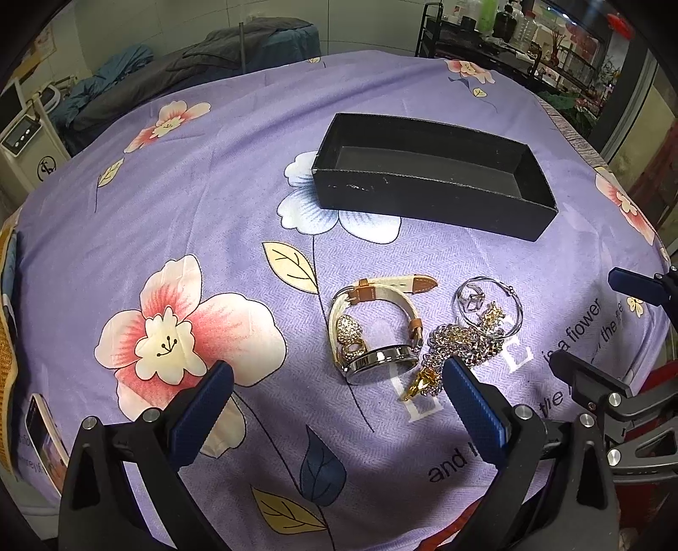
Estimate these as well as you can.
Q: camera to the black tray near (x=375, y=163) distance pls
(Unit: metres)
A: 0.229
Q: I'd like to know the width of the cream-strapped watch near (x=363, y=366). (Unit: metres)
A: 0.054
Q: How far does the purple floral cloth near (x=182, y=246) lie from the point of view of this shot? (Unit: metres)
A: 0.200
